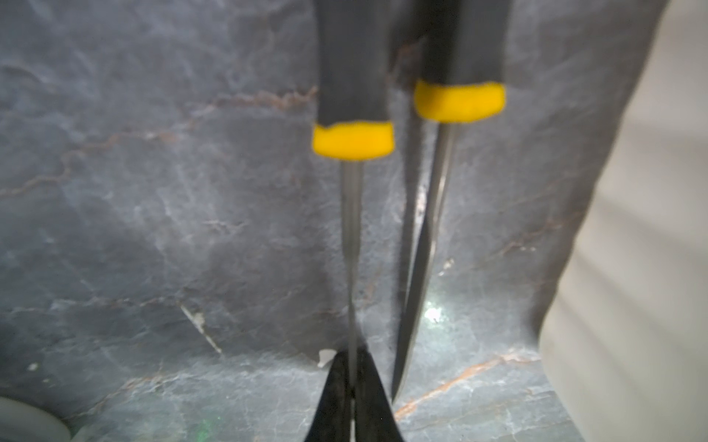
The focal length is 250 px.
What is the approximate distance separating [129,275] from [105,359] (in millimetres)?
41

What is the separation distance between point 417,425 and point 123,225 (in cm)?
14.9

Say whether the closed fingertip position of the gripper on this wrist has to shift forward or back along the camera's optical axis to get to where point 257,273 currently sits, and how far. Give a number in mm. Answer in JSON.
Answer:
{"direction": "back", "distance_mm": 24}

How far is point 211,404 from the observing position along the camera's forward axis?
0.336ft

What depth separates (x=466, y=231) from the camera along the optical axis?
7.0 centimetres

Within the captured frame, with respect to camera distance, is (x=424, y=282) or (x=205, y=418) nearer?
(x=424, y=282)

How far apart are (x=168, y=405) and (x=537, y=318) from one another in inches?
5.85

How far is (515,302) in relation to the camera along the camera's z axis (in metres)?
0.087

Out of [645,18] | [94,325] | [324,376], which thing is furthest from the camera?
[324,376]

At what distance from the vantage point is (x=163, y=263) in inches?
2.64

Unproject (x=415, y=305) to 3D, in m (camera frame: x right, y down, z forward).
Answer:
(0.021, 0.025, 0.081)

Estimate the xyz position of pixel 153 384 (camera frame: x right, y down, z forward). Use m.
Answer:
(-0.075, 0.057, 0.093)

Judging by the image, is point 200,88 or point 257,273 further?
point 257,273

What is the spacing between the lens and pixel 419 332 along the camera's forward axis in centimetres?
9.0

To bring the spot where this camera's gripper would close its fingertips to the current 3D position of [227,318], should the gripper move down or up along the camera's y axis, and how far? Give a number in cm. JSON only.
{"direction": "up", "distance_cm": 2.2}

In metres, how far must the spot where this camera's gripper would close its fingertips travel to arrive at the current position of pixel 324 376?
0.014

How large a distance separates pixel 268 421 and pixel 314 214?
0.343 ft

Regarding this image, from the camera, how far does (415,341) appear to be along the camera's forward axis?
3.64 inches

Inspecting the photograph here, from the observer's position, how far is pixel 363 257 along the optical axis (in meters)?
0.071

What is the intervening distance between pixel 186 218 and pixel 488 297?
9.4 cm

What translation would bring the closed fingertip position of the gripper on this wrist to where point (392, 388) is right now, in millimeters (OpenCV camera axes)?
(18, 17, 13)

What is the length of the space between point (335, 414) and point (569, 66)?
9.2 centimetres

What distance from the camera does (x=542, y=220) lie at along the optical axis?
0.229 feet

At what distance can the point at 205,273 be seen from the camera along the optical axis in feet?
0.229

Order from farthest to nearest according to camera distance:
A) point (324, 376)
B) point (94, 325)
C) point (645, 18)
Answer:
point (324, 376), point (94, 325), point (645, 18)

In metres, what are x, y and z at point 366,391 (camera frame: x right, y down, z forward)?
(0.004, 0.045, 0.071)
